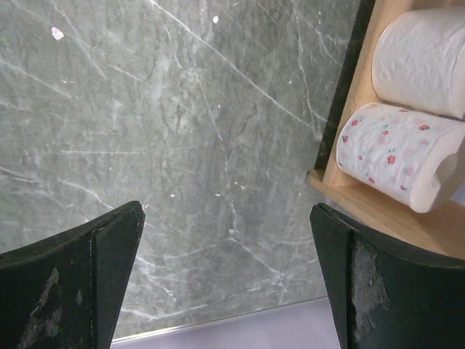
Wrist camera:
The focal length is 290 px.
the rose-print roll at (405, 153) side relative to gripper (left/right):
right
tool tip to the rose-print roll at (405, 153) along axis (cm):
12.8
